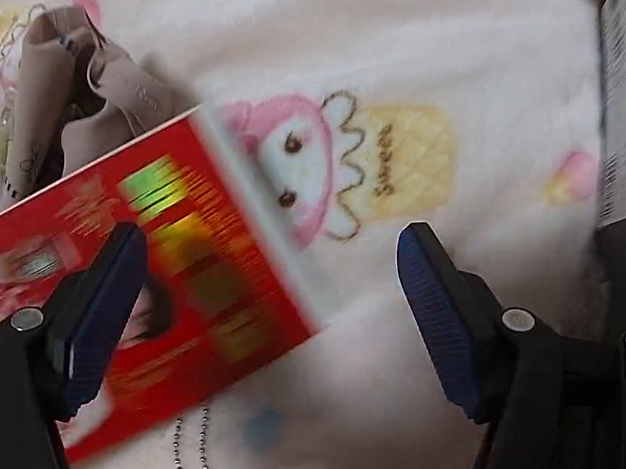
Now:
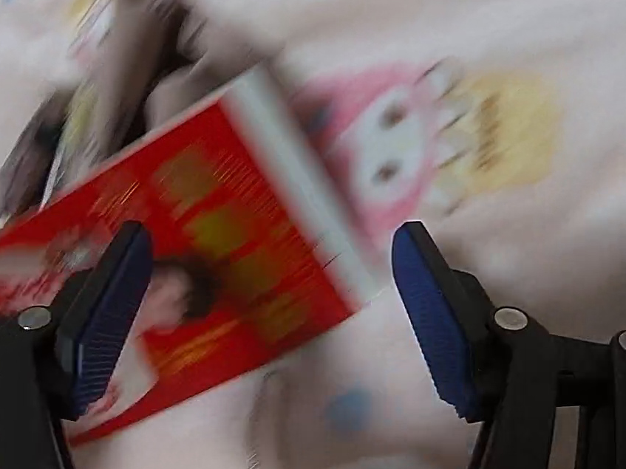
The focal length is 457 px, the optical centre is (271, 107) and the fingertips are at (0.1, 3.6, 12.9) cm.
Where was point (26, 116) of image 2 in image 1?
out of view
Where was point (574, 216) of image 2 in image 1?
[477, 237]
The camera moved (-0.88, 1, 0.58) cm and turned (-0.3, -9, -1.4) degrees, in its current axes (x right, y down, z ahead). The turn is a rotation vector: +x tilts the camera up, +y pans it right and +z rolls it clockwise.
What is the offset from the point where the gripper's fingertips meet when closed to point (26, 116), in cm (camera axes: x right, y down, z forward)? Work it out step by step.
Same point in image 1: out of view, so can't triangulate
Depth by eye ≈ 24.3 cm
Right of the camera ≈ -14.5 cm
Down from the camera ≈ 0.5 cm
From the fingertips = (right, down, depth) − fingertips = (-14.5, 0.5, 24.3) − (0.1, 3.6, 12.9) = (-14.6, -3.1, 11.4) cm
Between the fingers? no
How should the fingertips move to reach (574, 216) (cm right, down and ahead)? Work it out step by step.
Same point in image 1: (477, 237)
Lens distortion: too large to triangulate
Depth by eye ≈ 11.8 cm
Right of the camera ≈ 9.6 cm
Down from the camera ≈ 3.4 cm
From the fingertips = (right, down, depth) − fingertips = (9.6, 3.4, 11.8) − (0.1, 3.6, 12.9) = (9.5, -0.2, -1.1) cm
Between the fingers? no
